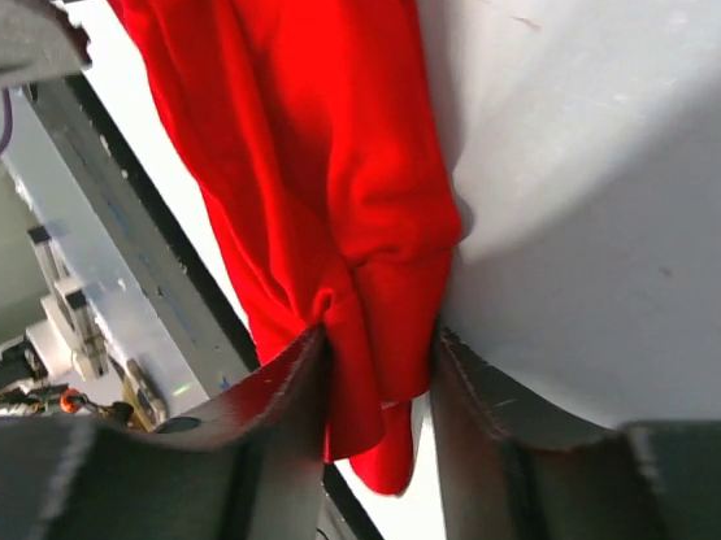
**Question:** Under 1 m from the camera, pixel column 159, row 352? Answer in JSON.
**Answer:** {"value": true}

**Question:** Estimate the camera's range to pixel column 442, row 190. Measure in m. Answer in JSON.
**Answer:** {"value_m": 0.118}

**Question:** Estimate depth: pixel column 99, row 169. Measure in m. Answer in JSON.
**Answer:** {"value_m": 0.376}

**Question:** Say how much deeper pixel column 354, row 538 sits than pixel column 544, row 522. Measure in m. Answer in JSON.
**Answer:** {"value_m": 0.240}

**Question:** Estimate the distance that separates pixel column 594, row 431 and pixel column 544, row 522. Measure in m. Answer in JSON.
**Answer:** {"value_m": 0.022}

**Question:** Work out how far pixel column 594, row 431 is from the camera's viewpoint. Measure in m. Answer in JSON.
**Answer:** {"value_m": 0.071}

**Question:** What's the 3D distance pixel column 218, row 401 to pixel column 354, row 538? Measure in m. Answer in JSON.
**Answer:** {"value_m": 0.247}

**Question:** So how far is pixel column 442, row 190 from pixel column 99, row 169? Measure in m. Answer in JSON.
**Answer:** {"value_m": 0.336}

